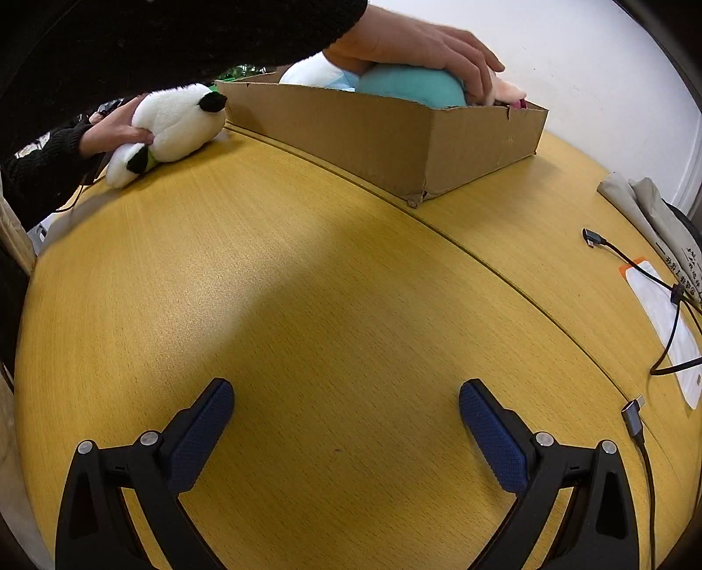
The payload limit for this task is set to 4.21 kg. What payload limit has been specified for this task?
4.21 kg

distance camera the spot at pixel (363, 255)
That's 6.3 inches.

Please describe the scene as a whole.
A light wooden table fills most of the view, with the two dark jaws of a gripper at the bottom edge. Towards the back, a person in dark sleeves holds a black and white plush toy in one hand and rests the other on items in an open cardboard box. Black cables, a white packet with an orange edge and some grey fabric lie on the right, and a pale wall is behind.

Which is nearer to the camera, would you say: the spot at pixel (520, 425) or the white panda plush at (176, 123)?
The spot at pixel (520, 425), it seems.

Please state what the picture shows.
The picture shows a person's hands handling soft toys at a wooden table, with one hand reaching into a cardboard box and a two-jawed gripper in the foreground.

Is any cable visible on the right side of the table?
Yes, black cables are visible there.

